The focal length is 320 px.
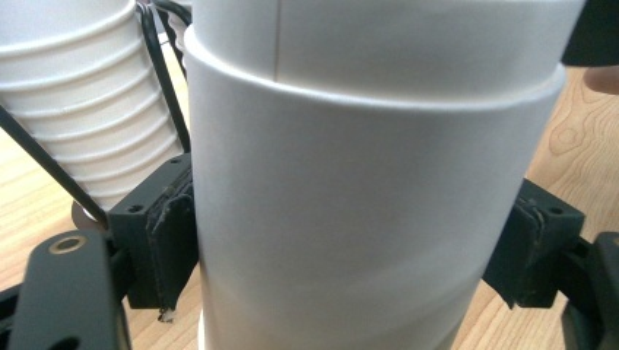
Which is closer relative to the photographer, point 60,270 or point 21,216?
point 60,270

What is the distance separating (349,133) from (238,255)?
34mm

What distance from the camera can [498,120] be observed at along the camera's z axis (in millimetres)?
45

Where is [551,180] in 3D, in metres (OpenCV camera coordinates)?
(0.181, 0.004, 0.235)

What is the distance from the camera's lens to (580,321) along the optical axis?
0.213 feet

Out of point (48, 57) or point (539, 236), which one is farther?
point (48, 57)

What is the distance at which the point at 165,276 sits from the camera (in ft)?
0.245

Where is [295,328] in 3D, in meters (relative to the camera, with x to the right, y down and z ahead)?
(-0.003, 0.031, 0.064)

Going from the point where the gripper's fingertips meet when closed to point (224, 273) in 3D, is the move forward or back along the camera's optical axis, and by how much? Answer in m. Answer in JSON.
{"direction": "back", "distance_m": 0.045}

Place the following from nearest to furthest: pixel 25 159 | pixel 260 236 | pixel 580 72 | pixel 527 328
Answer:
pixel 260 236
pixel 527 328
pixel 25 159
pixel 580 72

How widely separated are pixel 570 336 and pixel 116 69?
201mm

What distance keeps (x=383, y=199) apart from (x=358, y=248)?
1.0 centimetres

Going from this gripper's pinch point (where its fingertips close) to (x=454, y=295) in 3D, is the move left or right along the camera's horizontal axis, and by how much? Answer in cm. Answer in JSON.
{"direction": "right", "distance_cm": 2.1}

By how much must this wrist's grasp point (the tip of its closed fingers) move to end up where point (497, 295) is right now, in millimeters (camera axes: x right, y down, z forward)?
(95, 65, 64)

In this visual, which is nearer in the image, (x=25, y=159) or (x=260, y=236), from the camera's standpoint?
(x=260, y=236)

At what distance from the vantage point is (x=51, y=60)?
143 millimetres

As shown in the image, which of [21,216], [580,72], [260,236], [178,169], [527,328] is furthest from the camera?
[580,72]

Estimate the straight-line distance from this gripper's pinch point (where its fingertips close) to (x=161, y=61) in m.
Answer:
0.131

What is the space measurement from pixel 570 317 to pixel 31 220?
32.2 centimetres

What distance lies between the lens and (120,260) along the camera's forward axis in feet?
0.222

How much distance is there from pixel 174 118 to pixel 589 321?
0.207 metres

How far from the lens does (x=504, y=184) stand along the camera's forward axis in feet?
0.179

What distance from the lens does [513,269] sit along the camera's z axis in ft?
0.252

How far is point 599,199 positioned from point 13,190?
0.460m

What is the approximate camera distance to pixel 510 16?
0.040 metres

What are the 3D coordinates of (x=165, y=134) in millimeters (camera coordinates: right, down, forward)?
(-91, -26, 200)

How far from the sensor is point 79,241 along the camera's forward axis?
67 mm
